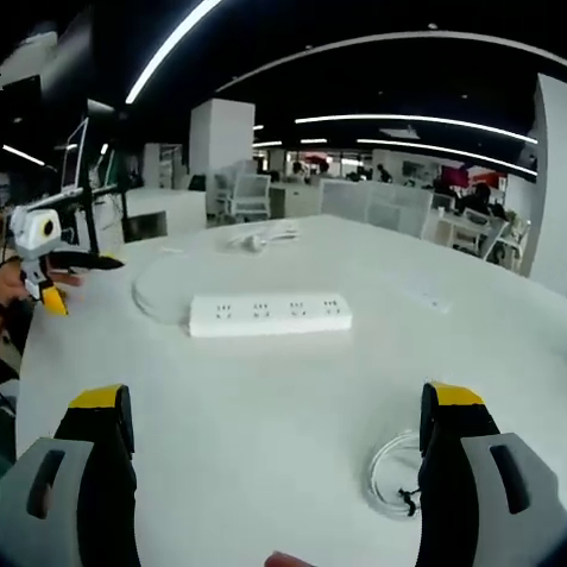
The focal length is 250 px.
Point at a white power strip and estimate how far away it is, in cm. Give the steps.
Location: (257, 314)
Endpoints: (190, 316), (350, 313)
Apparent span = sqrt((350 - 190)**2 + (316 - 313)**2) = 160 px
Actual span ~ 19.8 cm
Distance = focal length * actual span / apparent span = 250 * 19.8 / 160 = 30.9 cm
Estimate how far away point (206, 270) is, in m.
0.483
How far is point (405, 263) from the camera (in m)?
0.572
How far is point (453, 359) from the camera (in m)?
0.247
